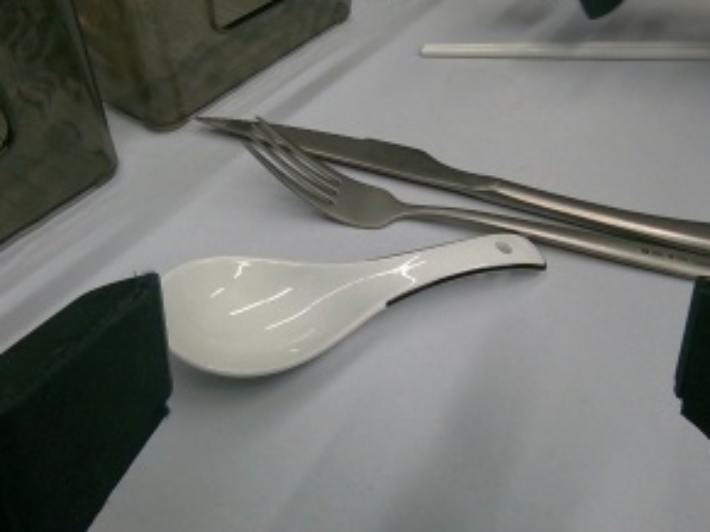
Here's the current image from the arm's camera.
Input: So how far away from us is the white ceramic spoon seen at (311, 301) in this picture?
Output: 0.170 meters.
Input: At what distance from the camera does the steel fork seen at (445, 211) appear?
Output: 0.201 meters.
Input: between the point at (10, 296) and the steel knife seen at (494, 186) which is further from camera
Output: The steel knife seen at (494, 186).
Input: What is the distance between the camera and the point at (181, 242)?
Output: 0.185 meters.
Input: Need depth of the point at (35, 384) from the camera.
Output: 0.059 meters.
Input: How far from the camera would you say the point at (567, 84) is?
Output: 0.281 meters.
